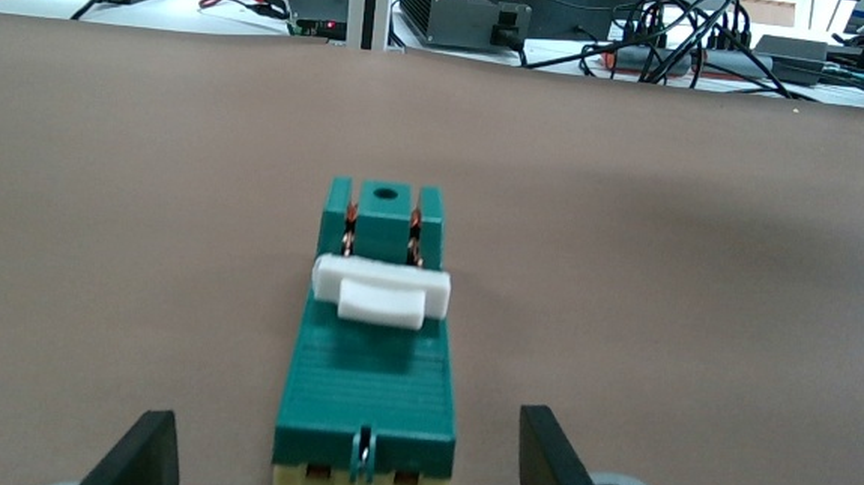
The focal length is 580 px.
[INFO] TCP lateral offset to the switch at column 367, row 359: right 0.005 meters
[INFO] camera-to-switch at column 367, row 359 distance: 0.148 meters
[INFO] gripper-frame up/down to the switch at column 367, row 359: up 0.023 meters
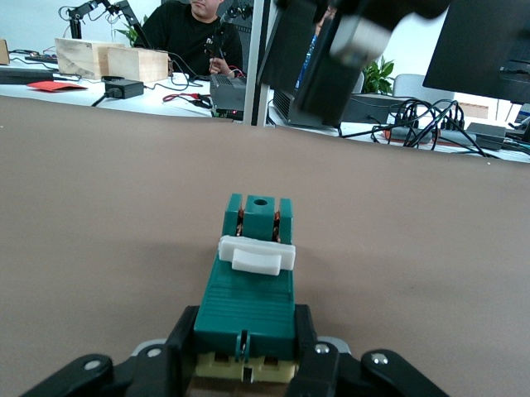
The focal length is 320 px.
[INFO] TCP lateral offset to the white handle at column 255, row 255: right 0.005 meters
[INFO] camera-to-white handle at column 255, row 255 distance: 0.152 meters
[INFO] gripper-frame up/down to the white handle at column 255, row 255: up 0.038 meters
